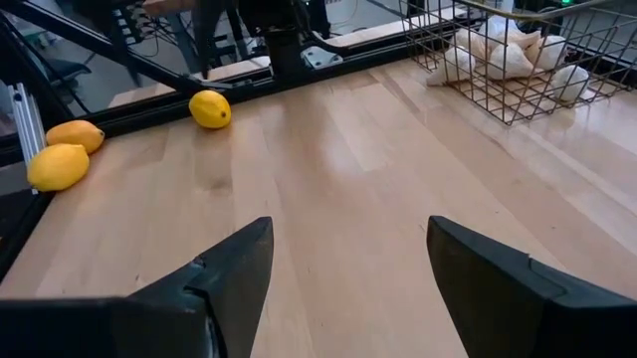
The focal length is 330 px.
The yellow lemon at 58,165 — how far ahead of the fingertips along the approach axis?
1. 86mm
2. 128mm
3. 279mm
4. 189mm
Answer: 3
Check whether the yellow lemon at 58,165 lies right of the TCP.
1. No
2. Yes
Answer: 1
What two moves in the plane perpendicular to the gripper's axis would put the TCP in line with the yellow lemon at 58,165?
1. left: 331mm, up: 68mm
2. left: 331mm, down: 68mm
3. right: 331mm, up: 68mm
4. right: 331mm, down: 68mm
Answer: 2
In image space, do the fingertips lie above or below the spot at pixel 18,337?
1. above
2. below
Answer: 1
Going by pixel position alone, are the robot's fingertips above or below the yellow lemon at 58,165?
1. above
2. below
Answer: 2
